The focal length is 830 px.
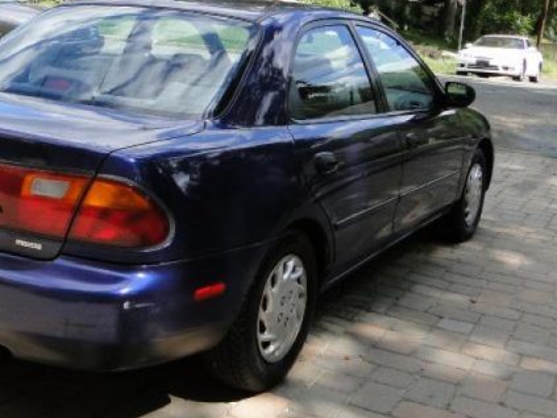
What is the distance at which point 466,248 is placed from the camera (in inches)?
241

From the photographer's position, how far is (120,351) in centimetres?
279

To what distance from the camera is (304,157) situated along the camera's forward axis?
3.55 metres

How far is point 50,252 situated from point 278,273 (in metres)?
1.04

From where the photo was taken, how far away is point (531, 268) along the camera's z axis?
579 cm

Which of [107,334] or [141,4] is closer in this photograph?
[107,334]

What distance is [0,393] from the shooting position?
3.39 meters

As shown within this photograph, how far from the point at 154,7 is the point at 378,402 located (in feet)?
6.87

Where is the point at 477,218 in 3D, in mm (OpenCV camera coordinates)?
(1499, 63, 6378)

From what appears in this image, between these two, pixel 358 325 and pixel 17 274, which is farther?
pixel 358 325

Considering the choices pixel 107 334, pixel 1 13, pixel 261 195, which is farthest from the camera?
pixel 1 13

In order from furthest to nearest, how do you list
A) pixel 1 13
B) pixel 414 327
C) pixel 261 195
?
pixel 1 13 → pixel 414 327 → pixel 261 195

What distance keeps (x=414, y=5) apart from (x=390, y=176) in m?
42.4

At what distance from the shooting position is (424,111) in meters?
5.01

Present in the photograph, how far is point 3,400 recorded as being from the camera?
11.0 ft

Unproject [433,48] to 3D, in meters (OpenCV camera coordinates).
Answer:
(6.47, -6.71, 34.44)

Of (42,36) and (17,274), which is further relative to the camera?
(42,36)

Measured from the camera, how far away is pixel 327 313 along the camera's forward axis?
4623mm

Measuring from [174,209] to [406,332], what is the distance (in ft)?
6.60

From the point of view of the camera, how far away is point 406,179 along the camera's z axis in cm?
463

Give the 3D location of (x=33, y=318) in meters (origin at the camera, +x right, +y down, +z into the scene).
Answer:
(-0.82, 0.36, 2.76)

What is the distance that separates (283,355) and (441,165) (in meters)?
2.02

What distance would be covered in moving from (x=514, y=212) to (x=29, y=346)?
5.41 m
